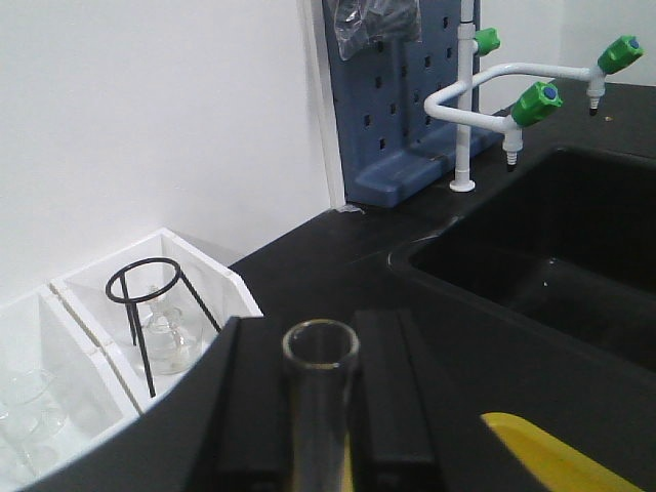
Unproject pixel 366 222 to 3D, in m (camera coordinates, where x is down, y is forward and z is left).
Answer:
(-0.005, 0.861, -0.086)

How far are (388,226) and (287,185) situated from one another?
0.182m

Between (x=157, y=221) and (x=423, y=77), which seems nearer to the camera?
(x=157, y=221)

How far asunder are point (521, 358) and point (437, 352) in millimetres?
90

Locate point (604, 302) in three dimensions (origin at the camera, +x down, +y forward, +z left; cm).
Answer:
(15.0, 99.3, -56.1)

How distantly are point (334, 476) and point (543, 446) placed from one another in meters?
0.417

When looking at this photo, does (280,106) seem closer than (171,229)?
No

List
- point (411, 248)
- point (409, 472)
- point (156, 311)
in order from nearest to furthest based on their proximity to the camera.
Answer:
point (409, 472) < point (156, 311) < point (411, 248)

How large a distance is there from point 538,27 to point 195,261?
1.080 meters

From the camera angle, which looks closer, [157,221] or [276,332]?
[276,332]

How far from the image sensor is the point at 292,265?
781mm

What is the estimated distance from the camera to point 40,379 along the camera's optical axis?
60.5 cm

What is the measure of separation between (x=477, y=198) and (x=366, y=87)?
10.65 inches

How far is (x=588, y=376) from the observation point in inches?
21.00

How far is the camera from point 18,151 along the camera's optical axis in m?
0.555

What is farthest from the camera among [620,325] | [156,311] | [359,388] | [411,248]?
[620,325]

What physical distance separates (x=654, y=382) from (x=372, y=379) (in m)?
0.554

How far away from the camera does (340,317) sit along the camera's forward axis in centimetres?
66.4

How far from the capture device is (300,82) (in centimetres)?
79.4

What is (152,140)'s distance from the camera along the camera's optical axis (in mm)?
656

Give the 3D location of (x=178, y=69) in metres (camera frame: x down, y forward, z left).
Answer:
(-0.201, 0.653, 0.176)

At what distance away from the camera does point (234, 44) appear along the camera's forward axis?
696 mm

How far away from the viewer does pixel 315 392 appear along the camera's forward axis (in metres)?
0.097
